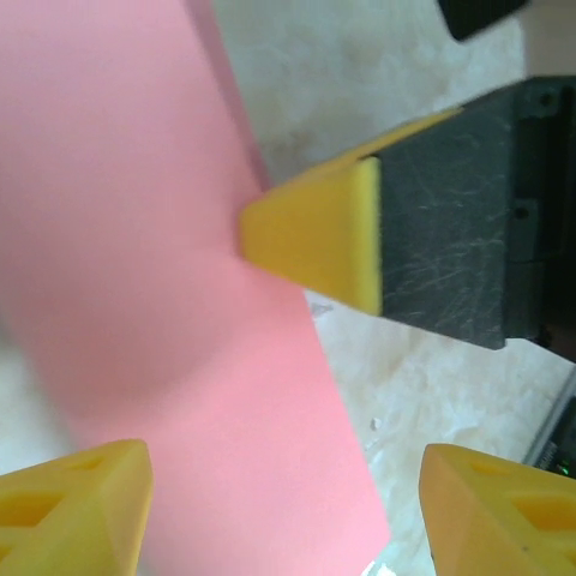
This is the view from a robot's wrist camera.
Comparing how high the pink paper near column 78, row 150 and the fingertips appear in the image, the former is higher.
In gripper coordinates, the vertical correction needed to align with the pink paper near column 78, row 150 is 50 mm up.
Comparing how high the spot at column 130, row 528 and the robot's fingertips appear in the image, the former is lower.
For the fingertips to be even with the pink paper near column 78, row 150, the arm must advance 67 mm.
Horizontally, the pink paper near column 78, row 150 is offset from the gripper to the left.
